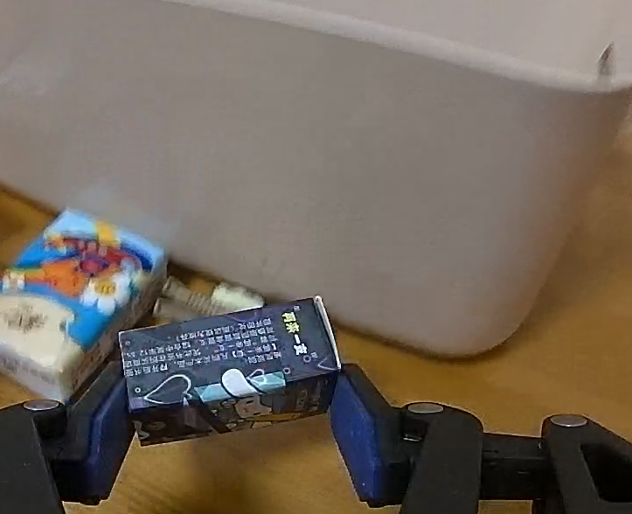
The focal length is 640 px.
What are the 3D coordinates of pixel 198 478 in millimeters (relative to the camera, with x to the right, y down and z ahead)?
(-34, 67, 187)

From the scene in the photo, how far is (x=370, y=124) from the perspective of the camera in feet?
0.54

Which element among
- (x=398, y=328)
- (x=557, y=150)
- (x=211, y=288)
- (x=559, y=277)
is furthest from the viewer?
(x=559, y=277)

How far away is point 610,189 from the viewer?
0.33m

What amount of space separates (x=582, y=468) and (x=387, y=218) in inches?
4.43

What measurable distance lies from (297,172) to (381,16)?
0.637ft

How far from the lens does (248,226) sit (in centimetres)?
20.9

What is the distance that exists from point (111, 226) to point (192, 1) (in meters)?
0.11

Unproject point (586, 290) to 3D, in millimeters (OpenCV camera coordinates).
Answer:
(118, 15, 267)

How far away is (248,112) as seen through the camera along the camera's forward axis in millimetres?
175

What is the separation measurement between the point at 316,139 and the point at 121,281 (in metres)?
0.09

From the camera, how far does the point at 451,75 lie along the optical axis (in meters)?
0.15

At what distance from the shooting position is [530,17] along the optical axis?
1.012ft

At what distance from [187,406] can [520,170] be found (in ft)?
0.33

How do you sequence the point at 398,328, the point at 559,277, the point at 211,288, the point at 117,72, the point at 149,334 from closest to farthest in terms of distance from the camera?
the point at 149,334 → the point at 117,72 → the point at 398,328 → the point at 211,288 → the point at 559,277

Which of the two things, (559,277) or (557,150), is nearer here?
(557,150)

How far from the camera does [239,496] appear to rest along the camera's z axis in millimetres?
185

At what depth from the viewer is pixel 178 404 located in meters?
0.13

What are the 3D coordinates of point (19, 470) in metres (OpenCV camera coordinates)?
(-0.037, 0.028, 0.075)

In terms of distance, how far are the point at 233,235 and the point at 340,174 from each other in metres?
0.05

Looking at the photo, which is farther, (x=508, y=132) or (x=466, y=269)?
(x=466, y=269)

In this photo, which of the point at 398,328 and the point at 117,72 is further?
the point at 398,328

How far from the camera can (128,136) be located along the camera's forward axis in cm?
20.0
